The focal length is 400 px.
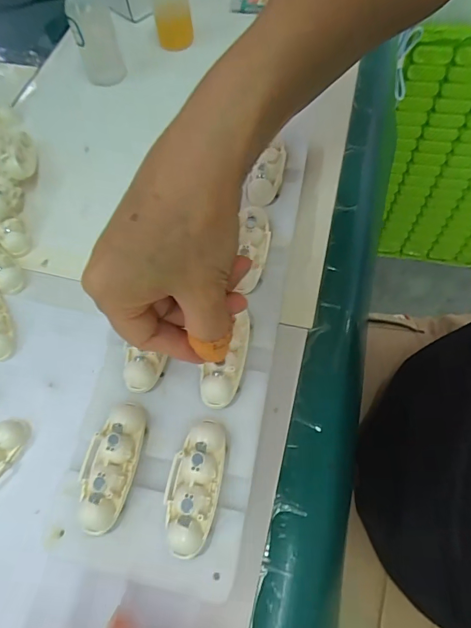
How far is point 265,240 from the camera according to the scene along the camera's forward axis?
27.0 centimetres

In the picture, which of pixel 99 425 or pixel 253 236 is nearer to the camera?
pixel 99 425

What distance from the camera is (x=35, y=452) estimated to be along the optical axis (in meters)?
0.243

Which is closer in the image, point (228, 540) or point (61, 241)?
point (228, 540)

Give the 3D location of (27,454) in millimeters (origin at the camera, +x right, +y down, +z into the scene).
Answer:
(-127, 86, 242)

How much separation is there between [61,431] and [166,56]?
0.370m

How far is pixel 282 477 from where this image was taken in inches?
9.07

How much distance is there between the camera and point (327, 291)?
11.01 inches

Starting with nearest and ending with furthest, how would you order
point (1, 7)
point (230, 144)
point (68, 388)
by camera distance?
point (230, 144) → point (68, 388) → point (1, 7)

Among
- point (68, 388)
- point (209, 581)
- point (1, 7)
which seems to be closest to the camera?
point (209, 581)

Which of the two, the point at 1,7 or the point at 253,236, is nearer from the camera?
the point at 253,236

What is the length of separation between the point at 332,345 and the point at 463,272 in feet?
3.884

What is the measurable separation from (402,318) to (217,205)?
345mm

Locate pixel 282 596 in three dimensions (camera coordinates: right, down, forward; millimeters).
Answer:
(23, 141, 206)

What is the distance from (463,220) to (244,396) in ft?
3.564

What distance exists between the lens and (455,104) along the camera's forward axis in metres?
0.851

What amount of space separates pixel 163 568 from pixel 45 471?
9.4 cm

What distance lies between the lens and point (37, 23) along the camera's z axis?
1.567 ft

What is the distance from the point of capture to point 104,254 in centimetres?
16.7

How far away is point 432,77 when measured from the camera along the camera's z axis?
79.1cm

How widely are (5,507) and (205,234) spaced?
19.9 cm

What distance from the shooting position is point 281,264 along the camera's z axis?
10.72 inches

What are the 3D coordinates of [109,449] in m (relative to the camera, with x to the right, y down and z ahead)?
(-0.065, 0.070, 0.208)
